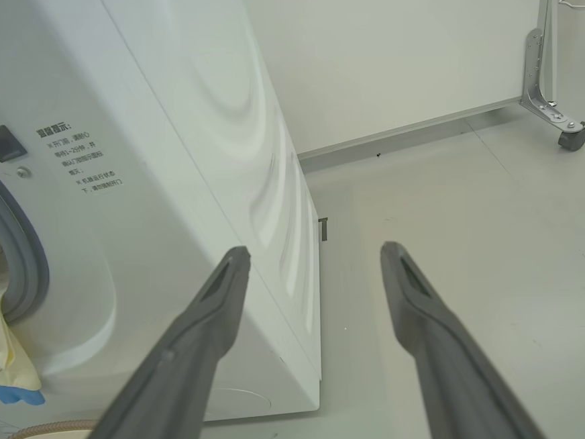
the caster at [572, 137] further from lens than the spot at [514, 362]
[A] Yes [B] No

[A] Yes

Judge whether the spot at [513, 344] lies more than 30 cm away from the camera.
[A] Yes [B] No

[A] Yes

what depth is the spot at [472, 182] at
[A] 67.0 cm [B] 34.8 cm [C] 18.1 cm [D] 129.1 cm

[A] 67.0 cm

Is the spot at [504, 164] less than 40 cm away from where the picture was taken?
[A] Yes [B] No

[B] No

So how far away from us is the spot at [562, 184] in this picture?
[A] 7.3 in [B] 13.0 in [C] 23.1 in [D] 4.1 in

[C] 23.1 in

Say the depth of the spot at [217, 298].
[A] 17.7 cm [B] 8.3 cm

[B] 8.3 cm

